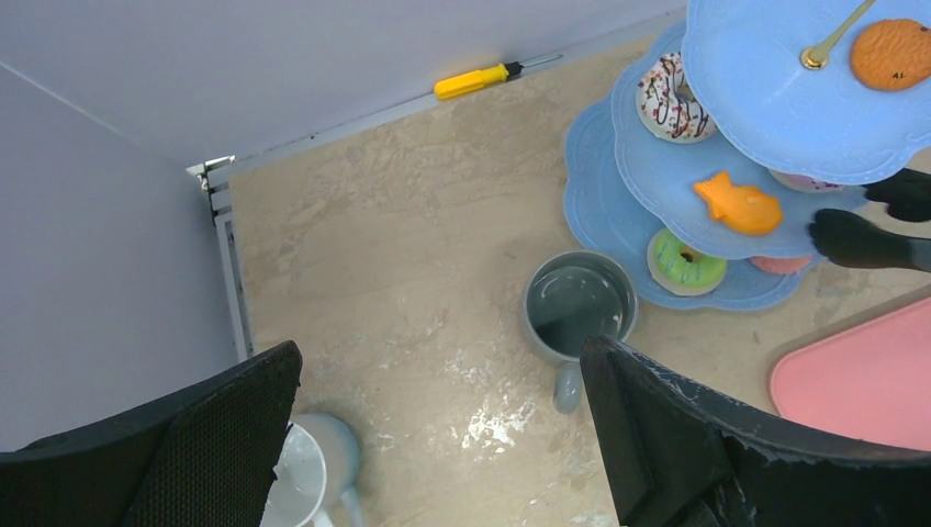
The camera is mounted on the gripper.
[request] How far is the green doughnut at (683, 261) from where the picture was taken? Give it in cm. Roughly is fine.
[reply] The green doughnut at (683, 261) sits about 41 cm away.
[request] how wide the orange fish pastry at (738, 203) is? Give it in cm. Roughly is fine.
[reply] I'd estimate 3 cm.
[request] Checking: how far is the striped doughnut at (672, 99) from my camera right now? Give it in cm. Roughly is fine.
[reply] The striped doughnut at (672, 99) sits about 34 cm away.
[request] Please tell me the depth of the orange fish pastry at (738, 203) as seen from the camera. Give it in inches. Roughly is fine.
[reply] About 14 in from the camera.
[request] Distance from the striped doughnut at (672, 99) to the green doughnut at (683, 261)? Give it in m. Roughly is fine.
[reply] Approximately 0.14 m.
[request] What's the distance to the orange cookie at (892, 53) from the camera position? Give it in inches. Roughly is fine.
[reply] About 10 in.
